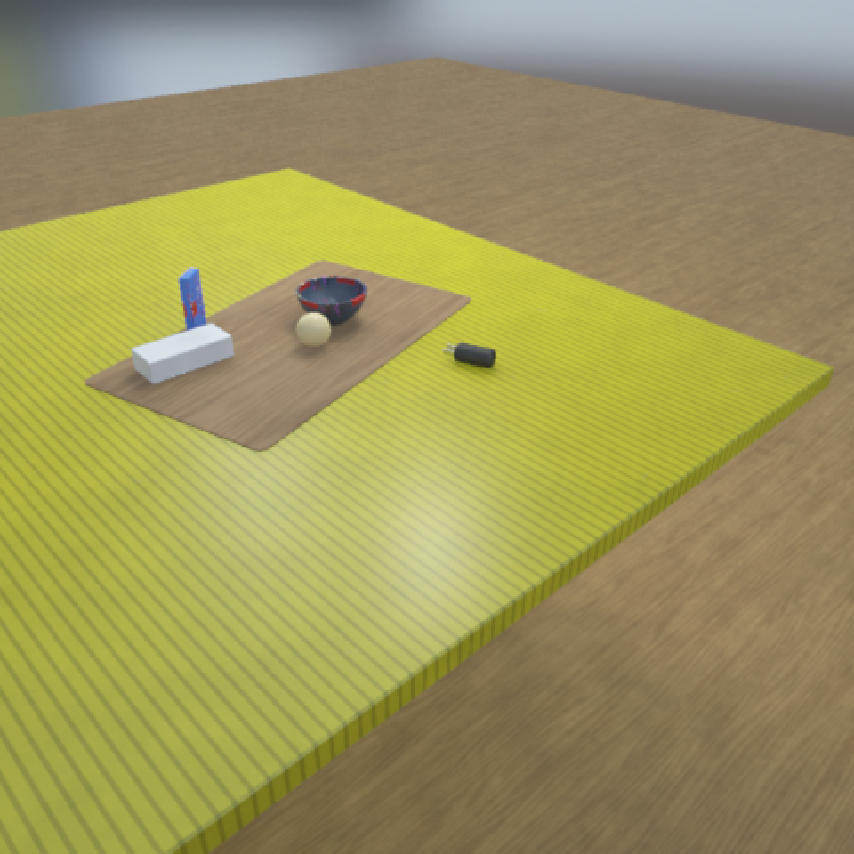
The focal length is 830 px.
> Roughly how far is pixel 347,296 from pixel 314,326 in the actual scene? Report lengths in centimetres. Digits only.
12.0
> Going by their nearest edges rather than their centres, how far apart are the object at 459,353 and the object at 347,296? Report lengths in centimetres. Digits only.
12.7
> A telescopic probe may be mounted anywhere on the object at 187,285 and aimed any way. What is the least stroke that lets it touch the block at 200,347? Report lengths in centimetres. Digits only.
2.1
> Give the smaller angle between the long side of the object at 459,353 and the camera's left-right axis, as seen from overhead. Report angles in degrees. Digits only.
24
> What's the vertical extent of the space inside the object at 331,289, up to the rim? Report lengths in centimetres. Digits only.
3.5
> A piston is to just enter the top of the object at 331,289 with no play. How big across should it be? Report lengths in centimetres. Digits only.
8.2
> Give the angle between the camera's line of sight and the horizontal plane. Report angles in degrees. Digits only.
33
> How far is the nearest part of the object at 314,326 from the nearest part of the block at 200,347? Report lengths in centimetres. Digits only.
7.5
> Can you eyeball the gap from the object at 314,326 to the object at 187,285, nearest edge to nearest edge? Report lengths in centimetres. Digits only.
12.2
